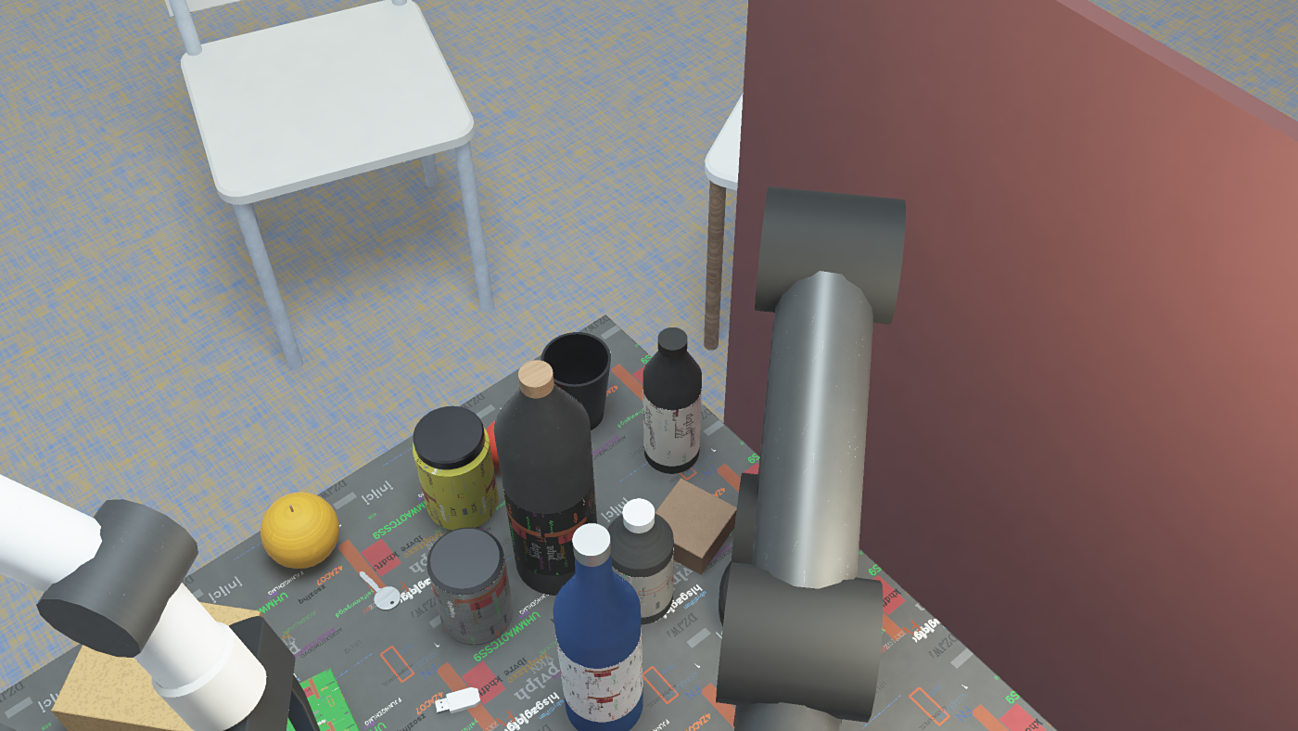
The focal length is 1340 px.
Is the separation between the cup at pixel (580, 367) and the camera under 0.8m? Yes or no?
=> no
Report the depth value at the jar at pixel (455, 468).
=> 1.34m
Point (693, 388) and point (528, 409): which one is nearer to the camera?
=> point (528, 409)
